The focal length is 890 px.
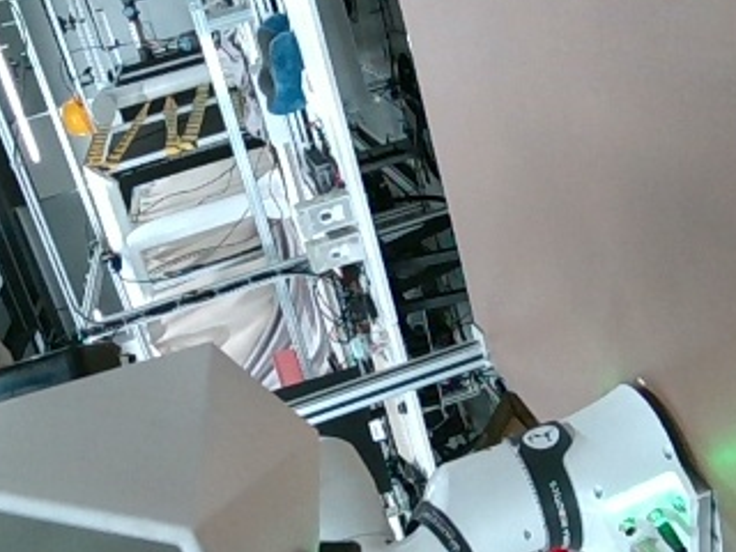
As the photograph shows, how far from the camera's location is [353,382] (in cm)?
171.9

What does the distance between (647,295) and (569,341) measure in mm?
296

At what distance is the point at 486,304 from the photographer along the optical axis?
1.522 m

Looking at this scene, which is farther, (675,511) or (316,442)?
(675,511)

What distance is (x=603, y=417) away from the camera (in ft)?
3.017

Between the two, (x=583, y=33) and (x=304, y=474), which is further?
(x=583, y=33)

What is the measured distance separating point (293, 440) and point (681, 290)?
67.5 cm

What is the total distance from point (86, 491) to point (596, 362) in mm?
986

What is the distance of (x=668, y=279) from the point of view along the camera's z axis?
0.802 metres

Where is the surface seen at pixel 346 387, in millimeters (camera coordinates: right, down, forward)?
(-42, 214, 1712)

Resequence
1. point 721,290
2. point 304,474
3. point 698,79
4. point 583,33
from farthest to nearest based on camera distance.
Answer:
point 583,33
point 721,290
point 698,79
point 304,474

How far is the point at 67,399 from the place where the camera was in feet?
0.512

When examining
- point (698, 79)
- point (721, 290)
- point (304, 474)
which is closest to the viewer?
point (304, 474)

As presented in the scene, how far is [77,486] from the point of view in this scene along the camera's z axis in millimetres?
121

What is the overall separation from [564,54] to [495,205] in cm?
41.8

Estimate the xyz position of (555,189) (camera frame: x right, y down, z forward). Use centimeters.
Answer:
(21.3, -9.8, 101.4)

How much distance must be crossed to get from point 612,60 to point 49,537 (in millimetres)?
700

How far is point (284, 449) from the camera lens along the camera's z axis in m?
0.162

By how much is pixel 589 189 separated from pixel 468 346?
80.5 cm

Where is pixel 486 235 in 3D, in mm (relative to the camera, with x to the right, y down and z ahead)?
(183, -62, 1376)

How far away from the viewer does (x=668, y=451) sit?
878 mm

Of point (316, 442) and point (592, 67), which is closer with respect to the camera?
point (316, 442)

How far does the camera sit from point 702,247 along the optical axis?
2.367ft
